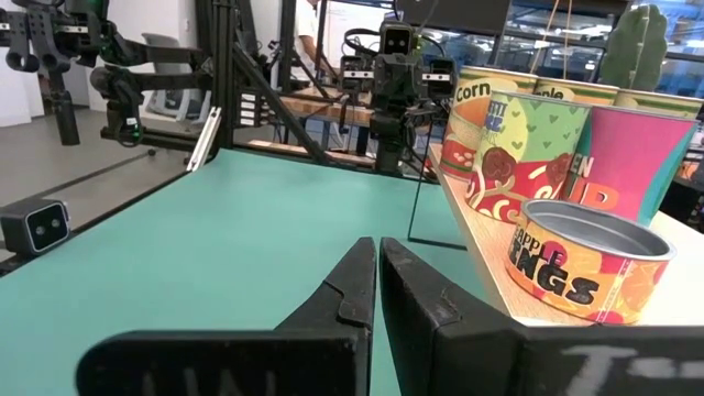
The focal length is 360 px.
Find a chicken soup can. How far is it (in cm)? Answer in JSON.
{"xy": [534, 125], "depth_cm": 22.1}
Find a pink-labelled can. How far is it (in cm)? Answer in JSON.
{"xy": [634, 142], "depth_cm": 21.9}
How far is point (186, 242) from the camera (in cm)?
46.5
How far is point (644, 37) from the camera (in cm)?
42.9
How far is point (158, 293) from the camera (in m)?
0.368
